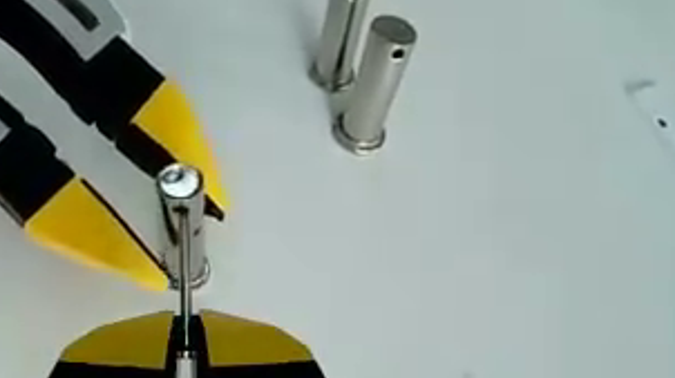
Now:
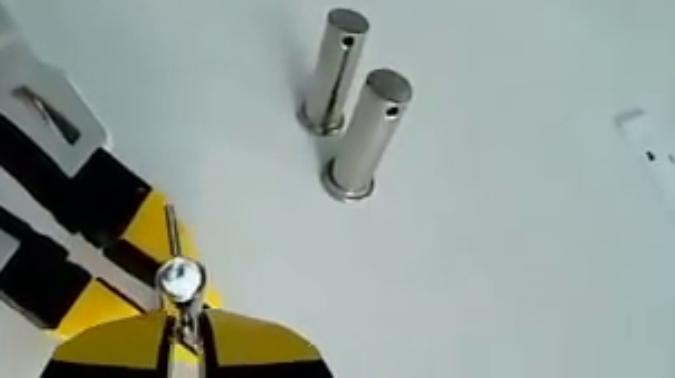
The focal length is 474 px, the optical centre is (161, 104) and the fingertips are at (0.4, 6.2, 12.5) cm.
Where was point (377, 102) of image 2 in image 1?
[383, 46]
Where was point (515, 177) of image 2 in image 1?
[522, 134]
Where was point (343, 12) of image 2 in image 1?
out of view
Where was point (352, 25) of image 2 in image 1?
out of view
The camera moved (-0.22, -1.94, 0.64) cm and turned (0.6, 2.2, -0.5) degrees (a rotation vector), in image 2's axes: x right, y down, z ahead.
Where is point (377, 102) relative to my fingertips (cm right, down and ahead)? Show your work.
In image 1: (383, 46)
Lens distortion: too large to triangulate
Depth by eye ~ 16.8 cm
Right of the camera ~ 8.2 cm
Down from the camera ~ -0.1 cm
From the fingertips = (right, down, depth) - fingertips = (8.2, -0.1, 16.8) - (0.4, 6.2, 12.5) = (7.8, -6.3, 4.3) cm
Would the fingertips close on that exact spot? no
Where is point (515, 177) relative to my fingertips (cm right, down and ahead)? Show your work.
In image 1: (522, 134)
Lens distortion: too large to triangulate
Depth by eye ~ 20.7 cm
Right of the camera ~ 19.6 cm
Down from the camera ~ 4.1 cm
From the fingertips = (right, down, depth) - fingertips = (19.6, 4.1, 20.7) - (0.4, 6.2, 12.5) = (19.2, -2.1, 8.2) cm
Would the fingertips close on that exact spot? no
